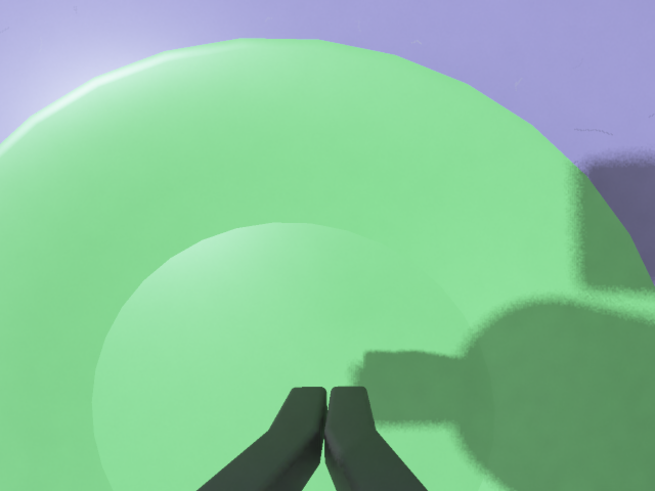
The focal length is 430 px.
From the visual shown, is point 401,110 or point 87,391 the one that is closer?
point 401,110

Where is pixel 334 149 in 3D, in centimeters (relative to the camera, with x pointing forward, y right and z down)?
(13.3, 0.2, -3.0)

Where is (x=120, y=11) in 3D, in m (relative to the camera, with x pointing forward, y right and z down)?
(0.147, -0.067, -0.076)

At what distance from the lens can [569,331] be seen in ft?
0.433

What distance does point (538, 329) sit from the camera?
136 mm

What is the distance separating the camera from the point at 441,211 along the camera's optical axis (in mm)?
134

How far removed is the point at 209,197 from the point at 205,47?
0.045 meters

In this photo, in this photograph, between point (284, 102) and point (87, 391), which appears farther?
point (87, 391)

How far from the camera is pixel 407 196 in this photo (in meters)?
0.135

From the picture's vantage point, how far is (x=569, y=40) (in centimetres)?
13.3

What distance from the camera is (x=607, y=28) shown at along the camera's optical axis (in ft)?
0.430

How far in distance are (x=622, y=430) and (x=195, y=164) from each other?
0.161m

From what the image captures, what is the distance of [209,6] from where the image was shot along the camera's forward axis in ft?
0.470

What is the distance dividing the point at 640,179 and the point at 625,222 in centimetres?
1.5

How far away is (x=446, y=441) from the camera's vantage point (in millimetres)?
151

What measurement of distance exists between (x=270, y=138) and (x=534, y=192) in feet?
0.269
